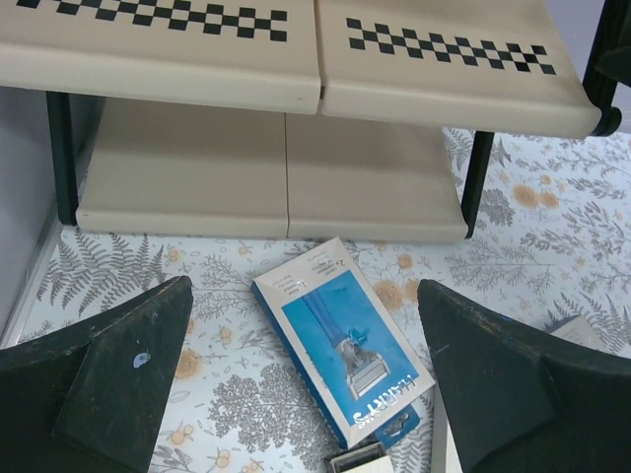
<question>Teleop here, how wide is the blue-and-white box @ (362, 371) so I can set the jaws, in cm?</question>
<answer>11.2 cm</answer>
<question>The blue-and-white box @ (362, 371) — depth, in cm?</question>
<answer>38.8 cm</answer>
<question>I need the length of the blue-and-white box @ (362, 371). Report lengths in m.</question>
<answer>0.187 m</answer>
